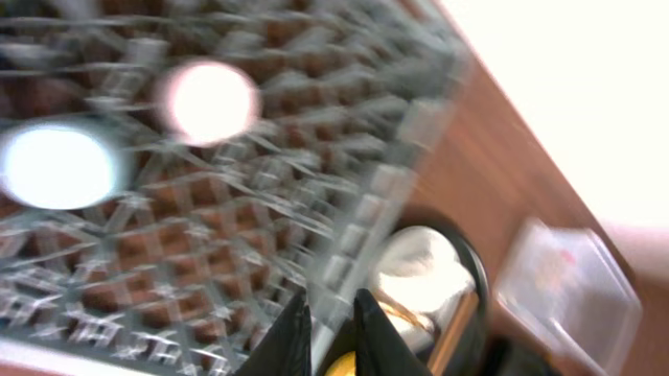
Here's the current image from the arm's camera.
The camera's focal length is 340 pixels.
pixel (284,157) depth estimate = 0.39 metres
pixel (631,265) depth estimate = 0.93 metres
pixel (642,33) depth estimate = 0.40 metres
